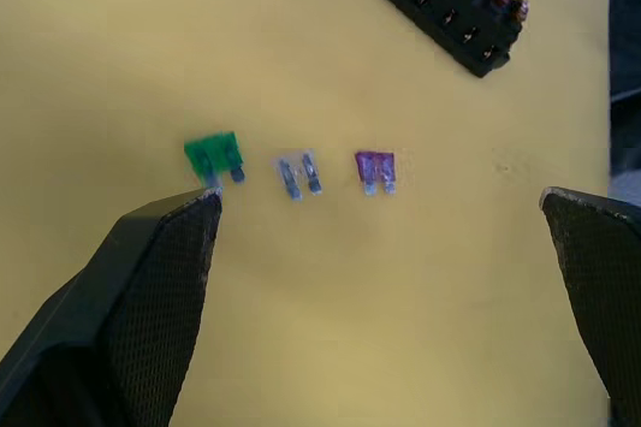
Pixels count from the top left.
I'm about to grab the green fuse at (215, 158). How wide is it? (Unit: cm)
I'd put it at 1.7 cm.
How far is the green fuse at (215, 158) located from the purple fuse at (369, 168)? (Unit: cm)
Close to 6.5 cm.
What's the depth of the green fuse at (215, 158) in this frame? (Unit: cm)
Its depth is about 16.5 cm.
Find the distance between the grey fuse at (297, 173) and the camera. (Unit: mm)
Maybe 185 mm.
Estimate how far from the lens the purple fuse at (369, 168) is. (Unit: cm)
The camera is 19.9 cm from the purple fuse at (369, 168).
